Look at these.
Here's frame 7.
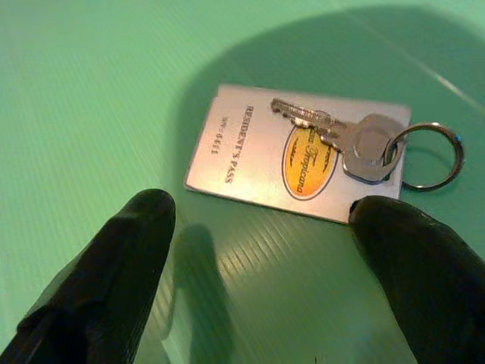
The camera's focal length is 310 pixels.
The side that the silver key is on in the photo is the right.
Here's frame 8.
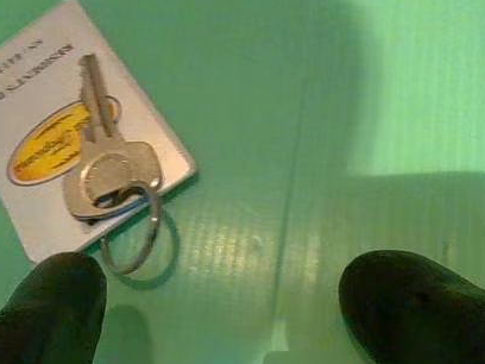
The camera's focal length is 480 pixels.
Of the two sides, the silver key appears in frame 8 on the left.
